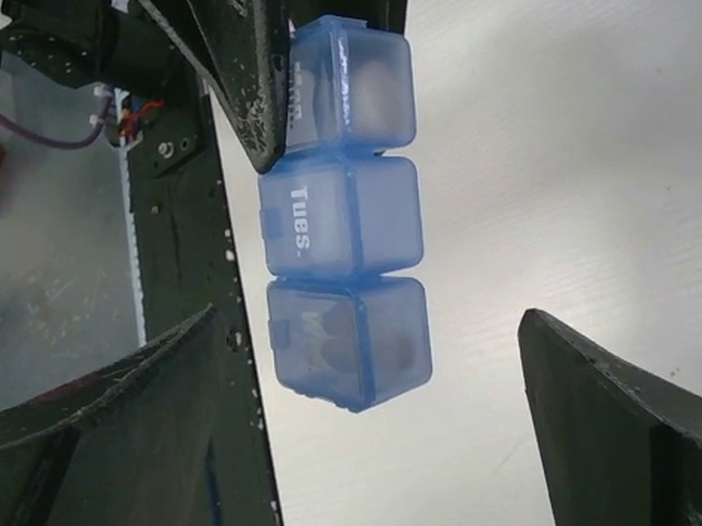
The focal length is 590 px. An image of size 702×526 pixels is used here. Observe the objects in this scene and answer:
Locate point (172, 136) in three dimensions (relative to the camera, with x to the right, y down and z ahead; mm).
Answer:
(-154, -110, 510)

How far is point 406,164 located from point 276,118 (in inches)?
1.24

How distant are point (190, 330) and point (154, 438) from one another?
2.9 centimetres

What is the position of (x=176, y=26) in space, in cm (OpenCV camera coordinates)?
(-4.5, -6.1, 15.1)

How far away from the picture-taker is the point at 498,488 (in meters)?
0.311

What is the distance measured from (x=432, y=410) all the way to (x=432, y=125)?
17.1cm

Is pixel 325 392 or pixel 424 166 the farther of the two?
pixel 424 166

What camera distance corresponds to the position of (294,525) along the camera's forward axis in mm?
398

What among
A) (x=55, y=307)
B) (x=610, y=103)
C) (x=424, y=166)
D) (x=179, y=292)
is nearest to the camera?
(x=610, y=103)

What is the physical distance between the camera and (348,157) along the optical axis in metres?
0.125

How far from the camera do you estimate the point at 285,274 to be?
14.4 centimetres

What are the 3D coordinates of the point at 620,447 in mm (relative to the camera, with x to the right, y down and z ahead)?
(41, 28, 86)

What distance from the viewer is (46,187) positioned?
65.4 centimetres

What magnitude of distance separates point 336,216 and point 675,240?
0.211 m

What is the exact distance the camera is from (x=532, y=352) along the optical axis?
13.7cm

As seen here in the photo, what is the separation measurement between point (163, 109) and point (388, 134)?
44.2cm

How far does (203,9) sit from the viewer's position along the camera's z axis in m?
0.148

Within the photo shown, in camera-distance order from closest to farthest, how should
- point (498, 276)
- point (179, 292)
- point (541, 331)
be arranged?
1. point (541, 331)
2. point (498, 276)
3. point (179, 292)

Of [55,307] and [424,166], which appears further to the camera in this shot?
[55,307]

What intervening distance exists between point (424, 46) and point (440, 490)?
10.61 inches

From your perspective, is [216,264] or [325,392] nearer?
[325,392]

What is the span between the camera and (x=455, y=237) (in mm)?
341

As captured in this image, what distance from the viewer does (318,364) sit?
135mm
